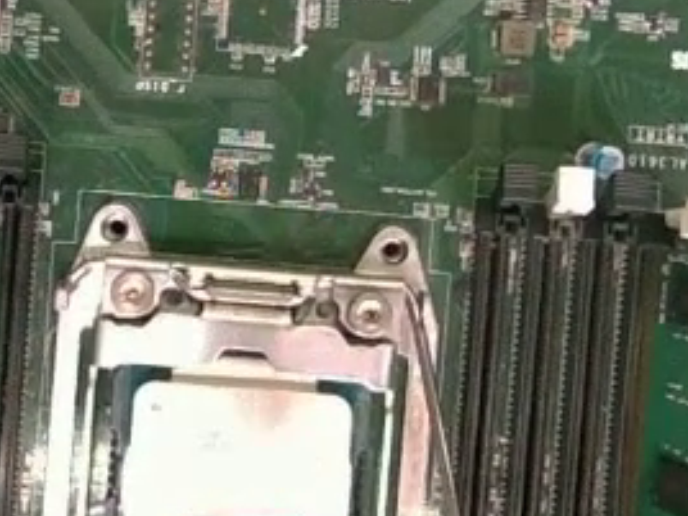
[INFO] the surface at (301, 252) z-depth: 21 cm
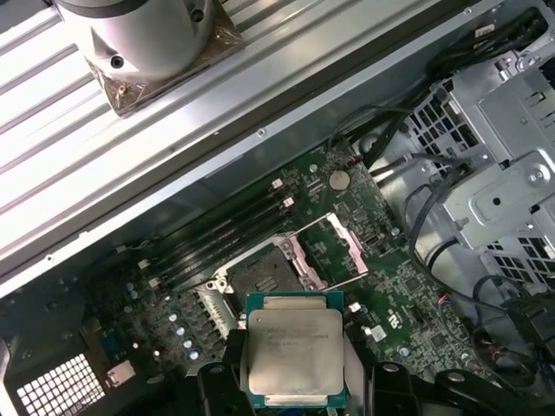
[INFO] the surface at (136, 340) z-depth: 33 cm
